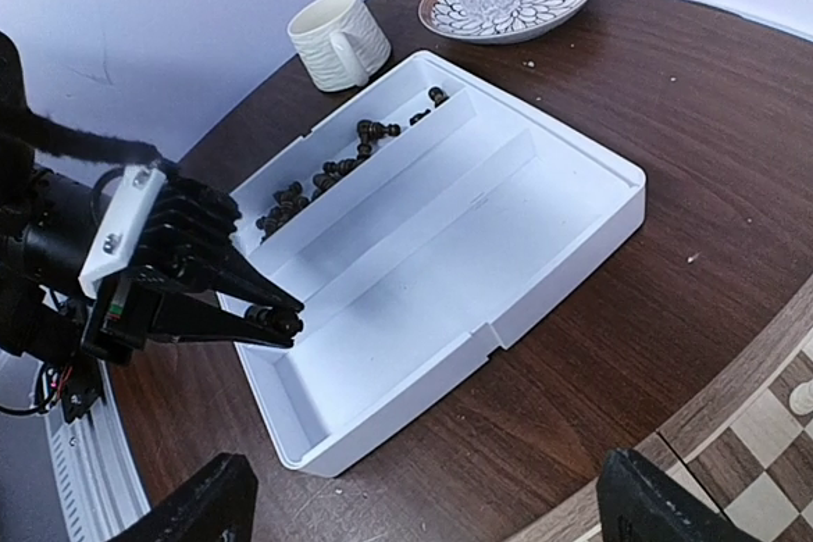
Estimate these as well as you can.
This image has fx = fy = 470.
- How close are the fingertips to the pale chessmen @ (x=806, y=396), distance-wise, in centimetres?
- 20.3 centimetres.
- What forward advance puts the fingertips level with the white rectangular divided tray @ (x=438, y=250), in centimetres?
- 24.3 centimetres.
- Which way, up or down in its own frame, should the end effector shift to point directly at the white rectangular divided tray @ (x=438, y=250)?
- Down.
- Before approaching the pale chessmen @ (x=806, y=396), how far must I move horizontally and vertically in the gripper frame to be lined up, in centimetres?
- Right by 18.7 centimetres, down by 5.3 centimetres.
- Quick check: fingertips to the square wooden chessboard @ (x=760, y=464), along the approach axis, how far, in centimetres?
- 4.5 centimetres.
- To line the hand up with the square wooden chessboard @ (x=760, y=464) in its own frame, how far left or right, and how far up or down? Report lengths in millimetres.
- Right by 162 millimetres, down by 82 millimetres.
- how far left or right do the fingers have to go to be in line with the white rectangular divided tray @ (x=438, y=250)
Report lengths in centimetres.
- Right by 1.1 centimetres.
